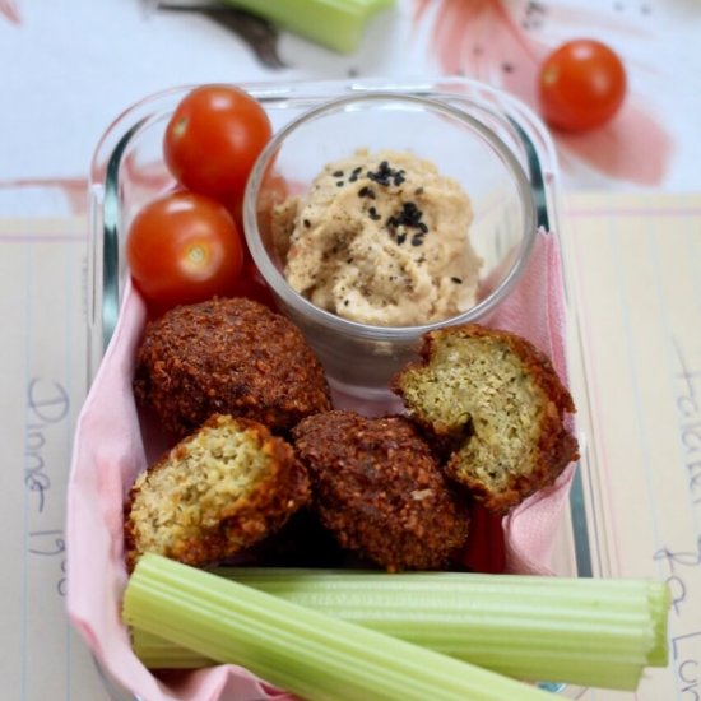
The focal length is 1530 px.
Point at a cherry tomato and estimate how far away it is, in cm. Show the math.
Location: (184, 250)
Opposite edges: (126, 259), (241, 242)
Size in the image = sqrt((241 - 126)**2 + (259 - 242)**2) = 116 px
Physical size ~ 2.8 cm
Depth = focal length * physical size / size in the image = 1530 * 2.8 / 116 = 36.9 cm
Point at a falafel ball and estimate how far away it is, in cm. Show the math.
Location: (228, 367)
Opposite edges: (137, 360), (325, 377)
Size in the image = sqrt((325 - 137)**2 + (377 - 360)**2) = 189 px
Physical size ~ 4.2 cm
Depth = focal length * physical size / size in the image = 1530 * 4.2 / 189 = 34.0 cm
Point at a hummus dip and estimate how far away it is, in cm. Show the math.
Location: (380, 240)
Opposite edges: (273, 217), (479, 263)
Size in the image = sqrt((479 - 273)**2 + (263 - 217)**2) = 211 px
Physical size ~ 5.0 cm
Depth = focal length * physical size / size in the image = 1530 * 5.0 / 211 = 36.3 cm
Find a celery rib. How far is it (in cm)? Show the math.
Location: (481, 618)
Opposite edges: (137, 626), (664, 630)
Size in the image = sqrt((664 - 137)**2 + (630 - 626)**2) = 527 px
Physical size ~ 10.9 cm
Depth = focal length * physical size / size in the image = 1530 * 10.9 / 527 = 31.6 cm
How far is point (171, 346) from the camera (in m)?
0.338
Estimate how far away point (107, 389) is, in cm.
33.8
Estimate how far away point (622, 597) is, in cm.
31.6
